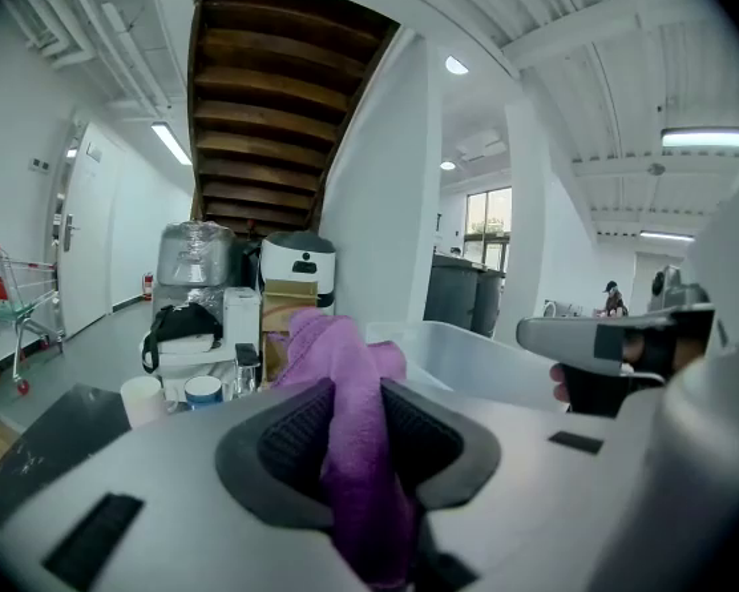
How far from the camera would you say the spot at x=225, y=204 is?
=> About 175.8 cm
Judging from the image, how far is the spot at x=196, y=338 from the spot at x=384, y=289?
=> About 102.0 cm
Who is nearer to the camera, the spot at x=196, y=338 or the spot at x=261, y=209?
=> The spot at x=196, y=338
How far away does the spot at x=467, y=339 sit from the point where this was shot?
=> About 47.1 cm
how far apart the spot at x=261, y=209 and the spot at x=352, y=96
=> About 151.6 cm
